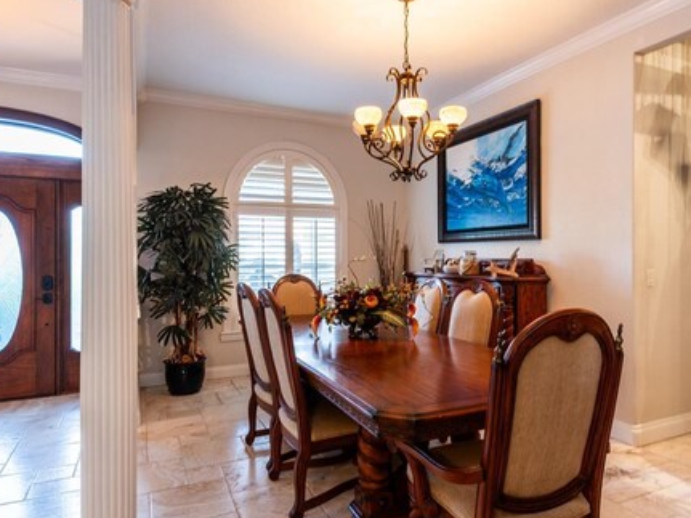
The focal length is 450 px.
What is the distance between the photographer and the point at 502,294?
3624 mm

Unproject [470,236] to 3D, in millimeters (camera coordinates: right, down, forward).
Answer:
(1287, -230, 4613)

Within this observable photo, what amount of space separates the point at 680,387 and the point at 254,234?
162 inches

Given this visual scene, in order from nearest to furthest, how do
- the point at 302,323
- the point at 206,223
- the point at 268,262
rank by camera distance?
1. the point at 302,323
2. the point at 206,223
3. the point at 268,262

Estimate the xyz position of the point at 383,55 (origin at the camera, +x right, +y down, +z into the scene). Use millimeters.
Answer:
(323, -1686, 3745)

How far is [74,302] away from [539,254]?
171 inches

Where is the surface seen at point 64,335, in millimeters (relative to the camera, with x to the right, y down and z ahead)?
(-2660, 731, 4429)

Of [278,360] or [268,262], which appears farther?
[268,262]

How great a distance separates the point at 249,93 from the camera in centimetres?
469

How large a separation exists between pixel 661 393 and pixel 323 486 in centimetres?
249

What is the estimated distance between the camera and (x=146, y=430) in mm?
3478

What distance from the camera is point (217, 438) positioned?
10.9 ft

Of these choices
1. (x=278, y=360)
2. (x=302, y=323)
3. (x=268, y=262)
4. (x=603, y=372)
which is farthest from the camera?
(x=268, y=262)

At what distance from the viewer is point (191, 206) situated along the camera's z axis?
4313 millimetres

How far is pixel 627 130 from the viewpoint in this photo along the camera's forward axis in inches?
122

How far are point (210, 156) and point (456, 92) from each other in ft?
8.78

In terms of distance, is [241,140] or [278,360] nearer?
[278,360]

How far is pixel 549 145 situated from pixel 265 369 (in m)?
2.90

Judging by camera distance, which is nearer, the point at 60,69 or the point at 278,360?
the point at 278,360

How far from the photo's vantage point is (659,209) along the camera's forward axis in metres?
3.18

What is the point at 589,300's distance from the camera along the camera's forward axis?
342 cm

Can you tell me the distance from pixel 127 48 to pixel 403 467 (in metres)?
2.22

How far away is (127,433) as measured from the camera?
1755 mm
